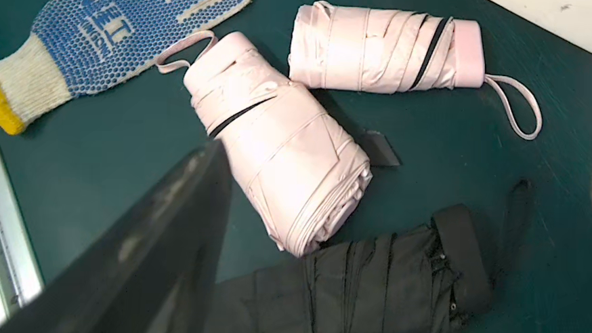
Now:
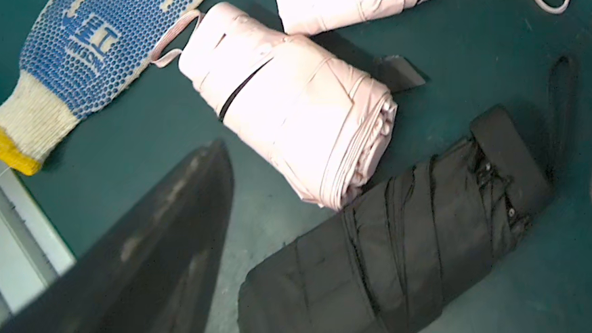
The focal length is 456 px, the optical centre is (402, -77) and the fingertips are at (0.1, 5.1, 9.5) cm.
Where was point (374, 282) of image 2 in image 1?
[321, 331]
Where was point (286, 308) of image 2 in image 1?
[236, 332]
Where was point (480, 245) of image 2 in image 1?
[421, 327]
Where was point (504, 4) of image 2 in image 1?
[482, 116]
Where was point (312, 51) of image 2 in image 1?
[311, 102]
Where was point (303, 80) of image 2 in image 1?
[298, 125]
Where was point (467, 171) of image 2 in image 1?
[423, 254]
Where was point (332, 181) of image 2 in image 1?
[302, 226]
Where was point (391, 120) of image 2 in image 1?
[364, 188]
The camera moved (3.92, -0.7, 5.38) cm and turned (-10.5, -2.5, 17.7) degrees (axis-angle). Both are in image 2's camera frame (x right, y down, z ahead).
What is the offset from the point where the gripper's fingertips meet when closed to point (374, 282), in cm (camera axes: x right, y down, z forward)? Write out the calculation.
In image 1: (321, 331)
Lens distortion: small
Corrected for the turn = (321, 331) rotated by (10.5, 2.5, -17.7) degrees = (449, 203)
Disparity in y = 203 - 282 = -79 px
Pixels from centre = 203 - (-77) = 280 px
Depth = (focal length * move down - pixels from centre * move ahead) / disparity = (456 * (-0.7) - 280 * 5.38) / (-79) = (-319.2 - 1506.4) / (-79) = -1825.6 / (-79) = 23.1 cm
Right of the camera ≈ -1.4 cm
Down from the camera ≈ 17.0 cm
From the fingertips = (right, down, depth) - fingertips = (-1.4, 17.0, 23.1) - (0.1, 5.1, 9.5) = (-1.5, 11.9, 13.6) cm
Would the fingertips close on that exact spot? no
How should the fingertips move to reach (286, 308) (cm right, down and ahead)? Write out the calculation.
In image 1: (236, 332)
Lens distortion: small, but non-square pixels can throw off triangulation
Depth ≈ 23.6 cm
Right of the camera ≈ -6.0 cm
Down from the camera ≈ 18.6 cm
From the fingertips = (right, down, depth) - fingertips = (-6.0, 18.6, 23.6) - (0.1, 5.1, 9.5) = (-6.1, 13.5, 14.1) cm
Would the fingertips close on that exact spot? no
